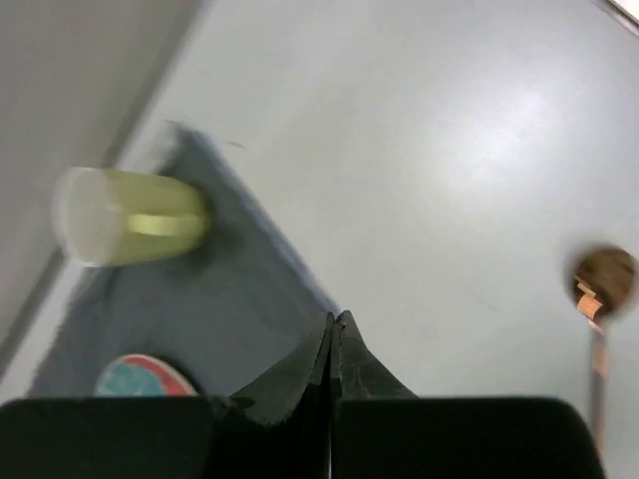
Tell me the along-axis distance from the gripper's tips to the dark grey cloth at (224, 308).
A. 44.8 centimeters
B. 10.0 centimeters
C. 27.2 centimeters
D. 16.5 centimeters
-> D
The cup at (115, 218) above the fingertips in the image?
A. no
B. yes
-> B
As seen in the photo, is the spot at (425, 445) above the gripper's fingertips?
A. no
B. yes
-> A
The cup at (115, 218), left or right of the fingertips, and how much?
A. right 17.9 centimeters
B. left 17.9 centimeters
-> B
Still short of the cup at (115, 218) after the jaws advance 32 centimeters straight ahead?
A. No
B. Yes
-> A
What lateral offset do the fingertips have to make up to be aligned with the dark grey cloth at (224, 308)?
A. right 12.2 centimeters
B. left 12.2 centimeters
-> B
